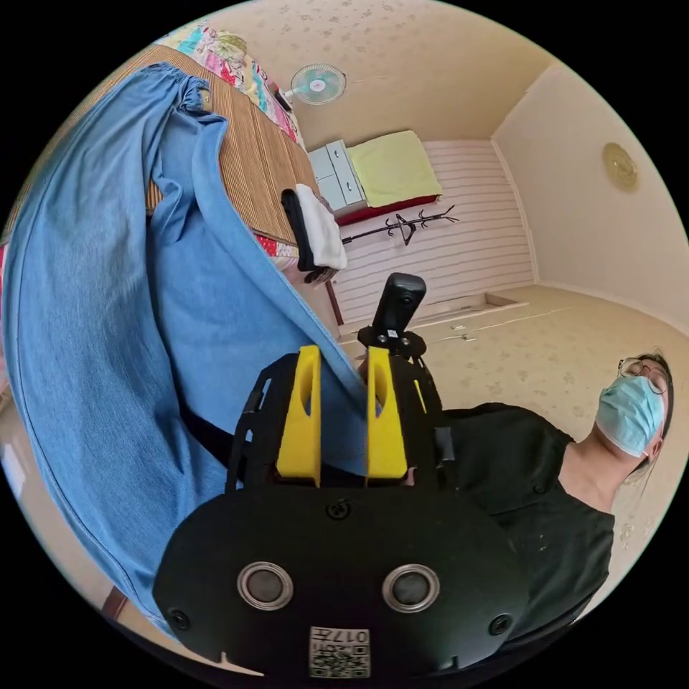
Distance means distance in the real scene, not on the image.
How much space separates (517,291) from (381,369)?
3.185 meters

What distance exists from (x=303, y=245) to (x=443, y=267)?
2378 millimetres

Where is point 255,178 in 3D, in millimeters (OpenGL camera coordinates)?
(-293, 538, -452)

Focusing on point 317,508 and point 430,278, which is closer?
point 317,508

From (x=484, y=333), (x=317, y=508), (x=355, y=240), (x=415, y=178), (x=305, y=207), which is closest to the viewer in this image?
(x=317, y=508)

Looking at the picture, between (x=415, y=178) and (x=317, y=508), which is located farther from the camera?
(x=415, y=178)

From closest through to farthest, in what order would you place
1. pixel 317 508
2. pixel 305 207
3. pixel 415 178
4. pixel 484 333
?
pixel 317 508, pixel 305 207, pixel 484 333, pixel 415 178

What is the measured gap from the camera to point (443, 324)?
1694 mm

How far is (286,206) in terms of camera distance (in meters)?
0.636

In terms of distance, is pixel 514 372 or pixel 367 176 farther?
pixel 367 176

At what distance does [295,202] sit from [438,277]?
2.379 metres

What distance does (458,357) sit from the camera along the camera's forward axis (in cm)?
108.7

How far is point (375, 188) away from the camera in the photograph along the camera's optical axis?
1891mm

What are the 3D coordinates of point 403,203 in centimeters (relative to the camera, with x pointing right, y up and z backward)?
(65.9, 177.7, -201.0)

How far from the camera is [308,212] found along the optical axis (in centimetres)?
68.4

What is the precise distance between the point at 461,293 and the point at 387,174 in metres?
1.854

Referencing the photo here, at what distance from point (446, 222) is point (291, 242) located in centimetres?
252.1

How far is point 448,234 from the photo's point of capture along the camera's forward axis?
2257 mm

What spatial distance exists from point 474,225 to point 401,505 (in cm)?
325.0

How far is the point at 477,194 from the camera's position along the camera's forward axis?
197.1 centimetres

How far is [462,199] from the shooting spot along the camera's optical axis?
203.8 centimetres

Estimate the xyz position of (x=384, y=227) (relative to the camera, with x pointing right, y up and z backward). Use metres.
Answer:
(0.432, 1.509, -2.198)

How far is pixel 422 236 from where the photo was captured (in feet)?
7.594
